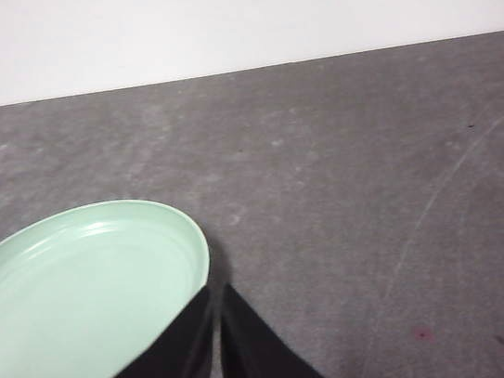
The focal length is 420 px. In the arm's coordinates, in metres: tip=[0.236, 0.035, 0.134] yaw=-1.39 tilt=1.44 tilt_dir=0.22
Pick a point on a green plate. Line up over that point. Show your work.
Green plate: at (63, 306)
Spot straight below the gripper: below the image
Error right in the image ≈ -0.141 m
Error up in the image ≈ 0.138 m
Image right, in the arm's axes = (cos(yaw), sin(yaw)) = (cos(-1.39), sin(-1.39)) = (0.180, -0.984)
Image up, in the arm's axes = (-sin(yaw), cos(yaw)) = (0.984, 0.180)
Move = error right × image right + error up × image up = -0.141 × (0.180, -0.984) + 0.138 × (0.984, 0.180) = (0.110, 0.164) m
New position = tip + move = (0.236, 0.035) + (0.110, 0.164) = (0.346, 0.199) m
Length of the move = √(0.110² + 0.164²) = 0.197 m
Lined up before moving (within 0.02 m)? 0.197 ≥ 0.02, so no
